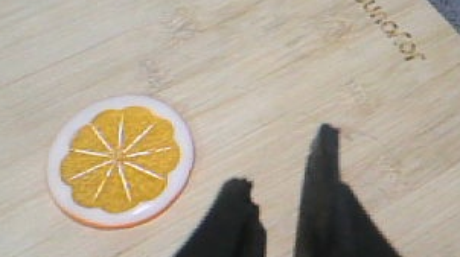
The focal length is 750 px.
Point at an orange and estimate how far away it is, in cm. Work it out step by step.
Pixel: (121, 158)
Edge pixels: (49, 161), (192, 161)
Apparent span = 192 - 49 = 143 px
True span ≈ 5.6 cm
Distance = focal length × true span / apparent span = 750 × 5.6 / 143 = 29.4 cm
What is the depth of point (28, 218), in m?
0.287
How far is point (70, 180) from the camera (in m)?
0.293
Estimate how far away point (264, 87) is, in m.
0.325
